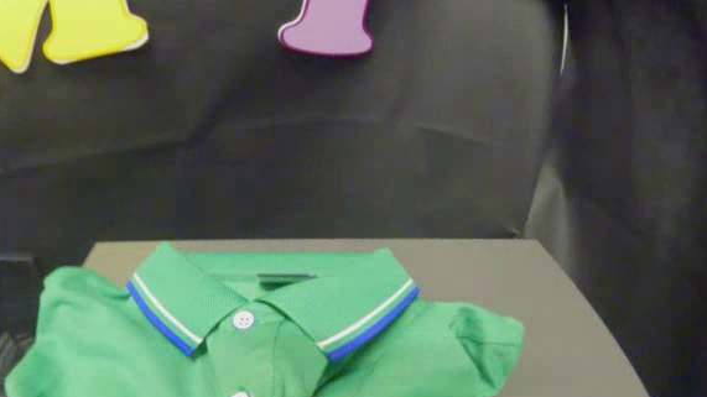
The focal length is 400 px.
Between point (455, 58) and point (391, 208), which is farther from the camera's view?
point (391, 208)

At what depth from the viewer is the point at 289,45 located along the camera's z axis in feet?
1.706

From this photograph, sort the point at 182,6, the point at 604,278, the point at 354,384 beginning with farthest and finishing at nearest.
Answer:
the point at 604,278 > the point at 182,6 > the point at 354,384

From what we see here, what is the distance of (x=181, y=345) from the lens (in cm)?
13.9

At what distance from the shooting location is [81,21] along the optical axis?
0.389 m

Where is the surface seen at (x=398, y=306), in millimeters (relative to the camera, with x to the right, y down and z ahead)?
(21, 53, 169)

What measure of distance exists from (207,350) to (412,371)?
8.6 centimetres

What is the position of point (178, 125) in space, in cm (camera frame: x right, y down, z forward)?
(-24.3, -13.0, 53.0)

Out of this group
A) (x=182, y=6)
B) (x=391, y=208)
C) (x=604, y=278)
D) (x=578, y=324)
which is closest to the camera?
(x=578, y=324)

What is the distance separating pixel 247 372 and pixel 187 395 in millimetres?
28

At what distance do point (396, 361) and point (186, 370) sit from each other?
8.8cm

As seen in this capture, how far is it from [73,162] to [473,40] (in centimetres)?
63.4

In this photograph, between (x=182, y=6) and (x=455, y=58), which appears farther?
(x=455, y=58)

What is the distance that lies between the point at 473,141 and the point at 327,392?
1.806 ft

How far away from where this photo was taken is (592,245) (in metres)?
0.556

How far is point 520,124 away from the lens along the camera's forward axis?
0.589 m

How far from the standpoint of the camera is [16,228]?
50.0 centimetres

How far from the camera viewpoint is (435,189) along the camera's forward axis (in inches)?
25.71

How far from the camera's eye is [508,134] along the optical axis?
23.60 inches

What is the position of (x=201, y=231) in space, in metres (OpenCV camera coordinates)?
(-0.255, 0.060, 0.635)

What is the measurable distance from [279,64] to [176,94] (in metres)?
0.150

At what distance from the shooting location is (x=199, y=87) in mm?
512

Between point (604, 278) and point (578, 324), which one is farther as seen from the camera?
point (604, 278)
